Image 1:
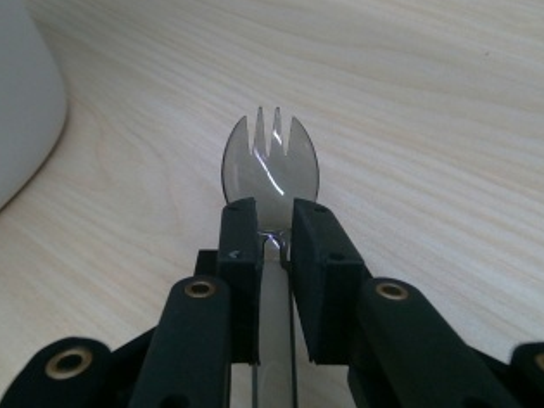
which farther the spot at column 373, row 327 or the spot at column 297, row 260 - the spot at column 297, row 260
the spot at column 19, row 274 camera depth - 133 mm
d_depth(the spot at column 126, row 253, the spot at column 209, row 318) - 75 mm
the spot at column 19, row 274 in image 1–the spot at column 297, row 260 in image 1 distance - 110 mm
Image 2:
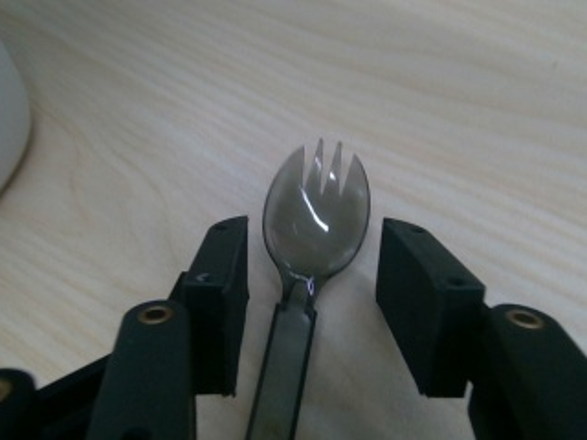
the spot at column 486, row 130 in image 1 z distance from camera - 164 mm
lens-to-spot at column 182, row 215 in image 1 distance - 145 mm
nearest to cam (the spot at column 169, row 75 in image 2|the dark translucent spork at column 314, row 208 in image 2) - the dark translucent spork at column 314, row 208 in image 2
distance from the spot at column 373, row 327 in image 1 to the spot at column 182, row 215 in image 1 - 97 mm
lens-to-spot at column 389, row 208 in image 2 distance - 129 mm
